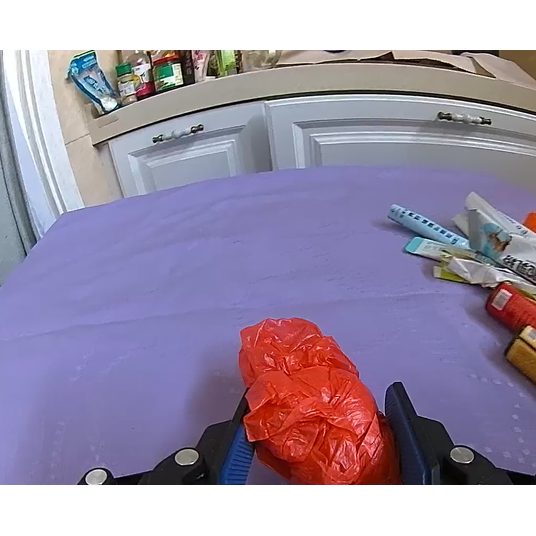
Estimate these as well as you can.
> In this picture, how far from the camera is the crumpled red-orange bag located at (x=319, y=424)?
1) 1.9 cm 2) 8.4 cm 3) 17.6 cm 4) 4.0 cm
2
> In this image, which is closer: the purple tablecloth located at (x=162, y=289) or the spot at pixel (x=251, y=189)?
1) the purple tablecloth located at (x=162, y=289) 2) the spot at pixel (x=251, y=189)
1
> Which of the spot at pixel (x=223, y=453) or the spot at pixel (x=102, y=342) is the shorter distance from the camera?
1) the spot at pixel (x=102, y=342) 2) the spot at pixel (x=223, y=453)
2
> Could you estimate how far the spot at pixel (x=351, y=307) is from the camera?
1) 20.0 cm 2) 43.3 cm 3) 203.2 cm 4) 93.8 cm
1
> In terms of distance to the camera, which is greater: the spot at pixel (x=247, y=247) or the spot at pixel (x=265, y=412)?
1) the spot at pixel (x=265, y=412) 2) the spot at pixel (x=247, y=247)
2
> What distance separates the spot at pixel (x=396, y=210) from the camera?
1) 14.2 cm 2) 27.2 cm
2
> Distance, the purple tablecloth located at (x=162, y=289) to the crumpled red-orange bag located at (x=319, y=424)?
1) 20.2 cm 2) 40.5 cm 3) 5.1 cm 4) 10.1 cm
1
